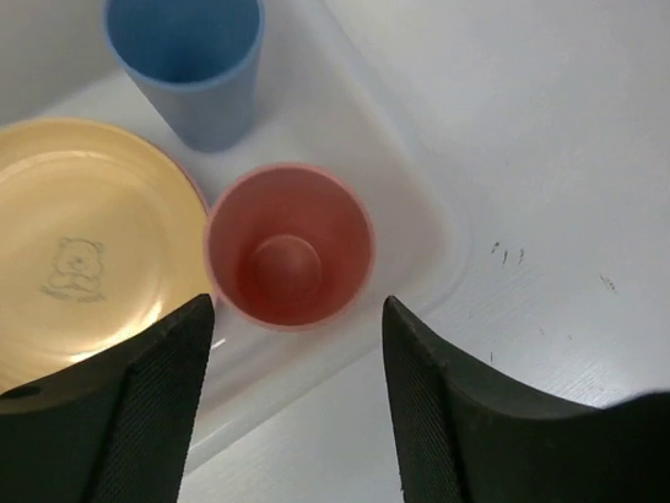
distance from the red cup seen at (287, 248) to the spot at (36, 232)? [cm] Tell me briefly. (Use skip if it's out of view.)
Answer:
About 17.4 cm.
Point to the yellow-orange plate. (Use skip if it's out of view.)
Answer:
(58, 250)
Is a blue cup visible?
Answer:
Yes
